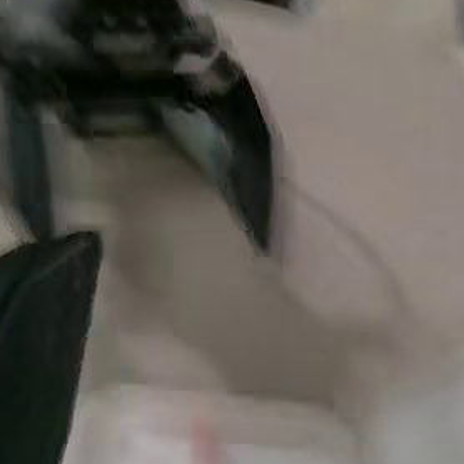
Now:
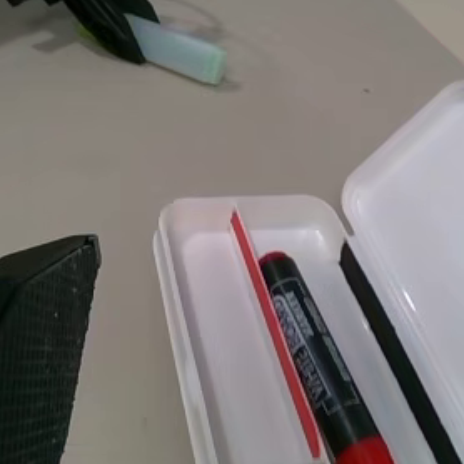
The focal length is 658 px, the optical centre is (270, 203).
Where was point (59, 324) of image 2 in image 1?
on the gripper
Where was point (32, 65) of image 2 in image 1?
hidden
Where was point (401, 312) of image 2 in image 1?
out of view
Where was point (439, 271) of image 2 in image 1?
out of view
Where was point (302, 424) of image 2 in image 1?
out of view
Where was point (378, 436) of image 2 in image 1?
out of view
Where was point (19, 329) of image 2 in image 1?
on the gripper
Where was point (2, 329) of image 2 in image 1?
on the gripper
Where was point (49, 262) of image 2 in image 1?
on the gripper
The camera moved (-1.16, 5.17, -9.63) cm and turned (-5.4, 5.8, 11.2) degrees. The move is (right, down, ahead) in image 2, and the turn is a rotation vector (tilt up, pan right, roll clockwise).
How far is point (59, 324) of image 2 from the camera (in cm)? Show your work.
Match in image 1: it moves with the camera, so can't triangulate
Estimated depth ≈ 8.4 cm
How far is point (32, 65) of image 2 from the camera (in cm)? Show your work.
Match in image 1: hidden, so can't triangulate
Estimated depth ≈ 41.1 cm
